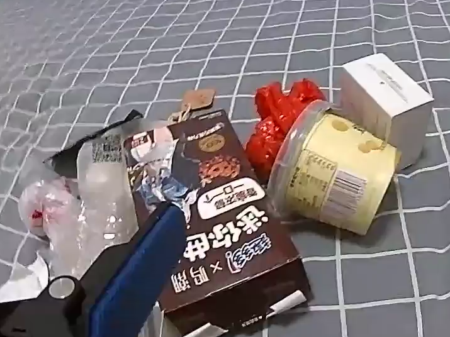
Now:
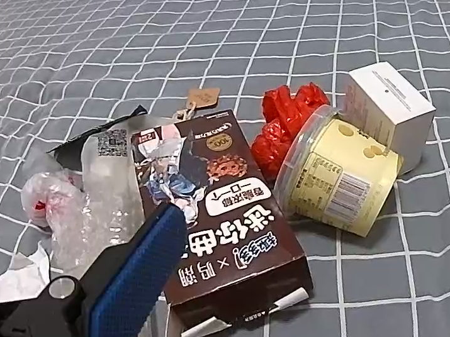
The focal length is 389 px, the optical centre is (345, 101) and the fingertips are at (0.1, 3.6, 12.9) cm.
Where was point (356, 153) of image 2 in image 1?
[351, 149]
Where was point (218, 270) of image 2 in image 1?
[211, 274]
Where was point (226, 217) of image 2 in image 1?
[219, 220]
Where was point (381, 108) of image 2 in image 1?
[376, 101]
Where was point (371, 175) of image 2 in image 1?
[367, 170]
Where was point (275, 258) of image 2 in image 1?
[269, 260]
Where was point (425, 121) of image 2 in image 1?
[424, 112]
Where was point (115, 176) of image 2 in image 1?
[110, 183]
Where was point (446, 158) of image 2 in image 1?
[448, 150]
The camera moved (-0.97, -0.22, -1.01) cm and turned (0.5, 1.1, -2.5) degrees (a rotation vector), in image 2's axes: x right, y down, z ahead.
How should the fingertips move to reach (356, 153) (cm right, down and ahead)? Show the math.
Same point in image 1: (351, 149)
Lens distortion: small
Corrected for the turn = (351, 149) rotated by (-0.5, -1.1, 2.5) degrees = (341, 152)
Disparity in x = 341 - 356 = -15 px
Pixels from centre = 341 - 345 = -4 px
Depth = (focal length · move right - pixels from centre · move ahead) / disparity = (389 · (-0.97) - (-4) · (-1.01)) / (-15) = (-377.33 - 4.04) / (-15) = -381.37 / (-15) = 25.4 cm
Right of the camera = (x - centre x) · depth / focal length = (356 - 345) · 25.4 / 389 = 0.7 cm
Down from the camera = (y - centre y) · depth / focal length = (153 - 101) · 25.4 / 389 = 3.4 cm
Offset = (right, down, depth) - fingertips = (0.7, 3.4, 25.4) - (0.1, 3.6, 12.9) = (0.6, -0.2, 12.5) cm
Would closing now pinch that exact spot? no
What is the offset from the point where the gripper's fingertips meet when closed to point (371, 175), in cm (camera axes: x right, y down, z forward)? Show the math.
Same point in image 1: (367, 170)
Lens distortion: small
Corrected for the turn = (367, 170) rotated by (-0.5, -1.1, 2.5) degrees = (356, 174)
Disparity in x = 356 - 371 = -15 px
Pixels from centre = 356 - 345 = 11 px
Depth = (focal length · move right - pixels from centre · move ahead) / disparity = (389 · (-0.97) - 11 · (-1.01)) / (-15) = (-377.33 - (-11.11)) / (-15) = -366.22 / (-15) = 24.4 cm
Right of the camera = (x - centre x) · depth / focal length = (371 - 345) · 24.4 / 389 = 1.6 cm
Down from the camera = (y - centre y) · depth / focal length = (175 - 101) · 24.4 / 389 = 4.6 cm
Offset = (right, down, depth) - fingertips = (1.6, 4.6, 24.4) - (0.1, 3.6, 12.9) = (1.5, 1.0, 11.5) cm
Would closing now pinch that exact spot? no
